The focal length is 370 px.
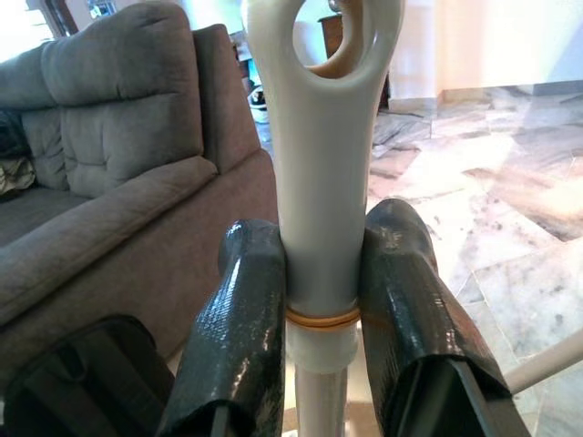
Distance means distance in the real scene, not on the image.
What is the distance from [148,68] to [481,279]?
1059mm

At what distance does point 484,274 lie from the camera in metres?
1.090

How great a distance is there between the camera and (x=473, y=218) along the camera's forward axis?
4.354 feet

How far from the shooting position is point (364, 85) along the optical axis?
0.216 feet

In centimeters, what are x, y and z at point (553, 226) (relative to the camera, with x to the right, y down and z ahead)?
(84.0, 2.7, 119.3)

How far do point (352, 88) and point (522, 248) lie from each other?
51.00 inches

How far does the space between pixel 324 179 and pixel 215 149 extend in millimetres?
977

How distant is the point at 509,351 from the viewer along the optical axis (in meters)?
0.876

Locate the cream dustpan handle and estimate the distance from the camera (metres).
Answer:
[322, 164], 0.072 metres

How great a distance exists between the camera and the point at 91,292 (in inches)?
31.67

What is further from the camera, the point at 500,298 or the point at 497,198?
the point at 497,198

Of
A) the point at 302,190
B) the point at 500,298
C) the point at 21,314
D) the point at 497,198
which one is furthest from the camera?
the point at 497,198

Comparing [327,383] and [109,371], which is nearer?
[327,383]

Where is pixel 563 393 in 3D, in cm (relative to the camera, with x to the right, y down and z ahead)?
(56.5, 36.9, 77.6)

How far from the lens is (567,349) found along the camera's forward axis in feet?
0.794

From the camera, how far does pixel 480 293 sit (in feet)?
3.398

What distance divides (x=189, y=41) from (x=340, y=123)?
98.3 cm

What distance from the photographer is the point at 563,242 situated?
1126 millimetres
